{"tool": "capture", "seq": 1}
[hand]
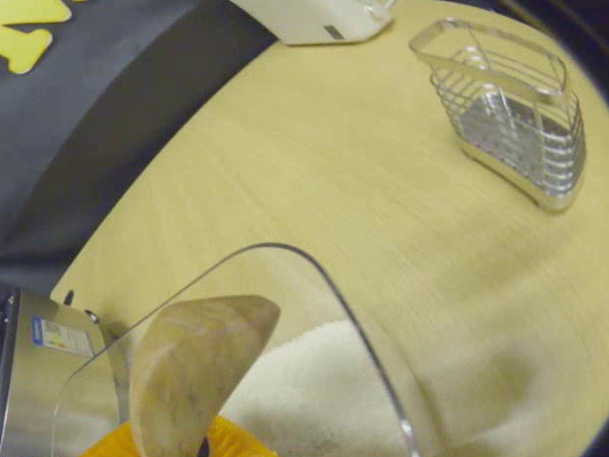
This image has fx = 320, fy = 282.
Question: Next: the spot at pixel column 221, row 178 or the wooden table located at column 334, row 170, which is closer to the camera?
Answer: Going with the wooden table located at column 334, row 170.

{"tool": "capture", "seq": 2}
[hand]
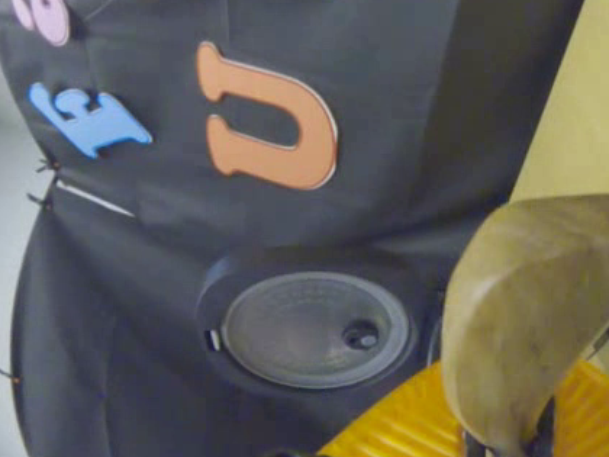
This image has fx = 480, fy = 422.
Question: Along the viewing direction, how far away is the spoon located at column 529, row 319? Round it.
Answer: 8 centimeters, roughly.

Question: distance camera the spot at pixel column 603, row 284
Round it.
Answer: About 7 centimeters from the camera.

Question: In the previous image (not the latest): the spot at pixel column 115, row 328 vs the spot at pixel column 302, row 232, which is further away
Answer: The spot at pixel column 115, row 328 sits farther back.

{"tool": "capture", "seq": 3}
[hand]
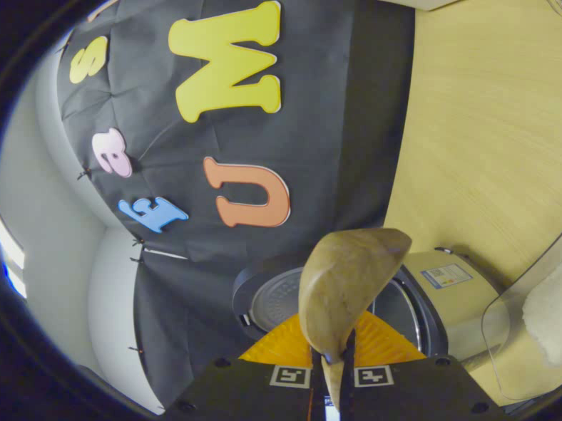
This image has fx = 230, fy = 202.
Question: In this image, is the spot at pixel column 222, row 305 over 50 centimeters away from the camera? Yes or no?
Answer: yes

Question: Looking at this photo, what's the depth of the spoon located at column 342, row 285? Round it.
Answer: About 8 centimeters from the camera.

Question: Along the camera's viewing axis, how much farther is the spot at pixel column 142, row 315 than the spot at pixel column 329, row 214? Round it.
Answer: The spot at pixel column 142, row 315 is farther by 20 centimeters.

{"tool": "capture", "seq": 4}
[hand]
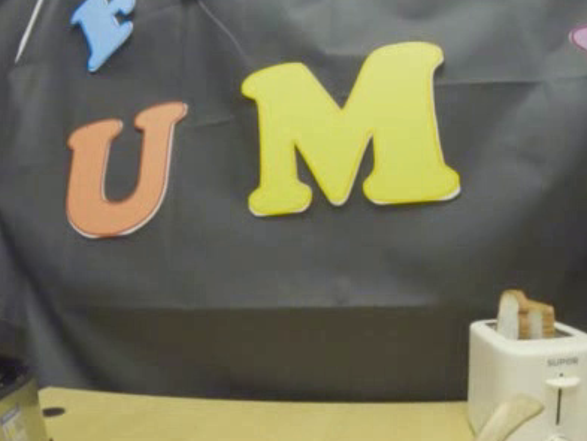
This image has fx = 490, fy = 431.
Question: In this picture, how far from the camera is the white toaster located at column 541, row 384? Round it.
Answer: The camera is 43 centimeters from the white toaster located at column 541, row 384.

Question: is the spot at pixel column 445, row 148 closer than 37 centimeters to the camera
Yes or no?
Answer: no

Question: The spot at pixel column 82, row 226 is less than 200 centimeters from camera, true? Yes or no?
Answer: yes

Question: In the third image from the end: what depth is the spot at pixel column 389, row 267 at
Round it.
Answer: Roughly 44 centimeters.

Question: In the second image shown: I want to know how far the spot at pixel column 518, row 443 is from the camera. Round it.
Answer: Somewhere near 9 centimeters.

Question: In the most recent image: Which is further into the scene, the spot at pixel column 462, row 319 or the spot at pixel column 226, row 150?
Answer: The spot at pixel column 226, row 150, I'd say.

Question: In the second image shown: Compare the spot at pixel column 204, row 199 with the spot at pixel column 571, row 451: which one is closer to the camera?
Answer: The spot at pixel column 571, row 451.

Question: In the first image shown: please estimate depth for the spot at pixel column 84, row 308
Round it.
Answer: It's roughly 47 centimeters from the lens.

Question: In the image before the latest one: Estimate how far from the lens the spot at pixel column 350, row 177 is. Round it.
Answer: Around 72 centimeters.

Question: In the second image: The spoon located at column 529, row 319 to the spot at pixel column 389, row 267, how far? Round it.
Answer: Somewhere around 36 centimeters.

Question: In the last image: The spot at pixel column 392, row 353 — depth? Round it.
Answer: It's roughly 74 centimeters from the lens.

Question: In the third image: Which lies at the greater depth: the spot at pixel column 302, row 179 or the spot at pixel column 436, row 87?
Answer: The spot at pixel column 302, row 179 is the farther one.

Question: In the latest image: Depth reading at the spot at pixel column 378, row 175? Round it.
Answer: 77 centimeters.

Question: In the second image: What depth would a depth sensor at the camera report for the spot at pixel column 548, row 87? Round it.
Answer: It's about 68 centimeters away.

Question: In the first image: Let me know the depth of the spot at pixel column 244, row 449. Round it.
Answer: It's 9 centimeters away.

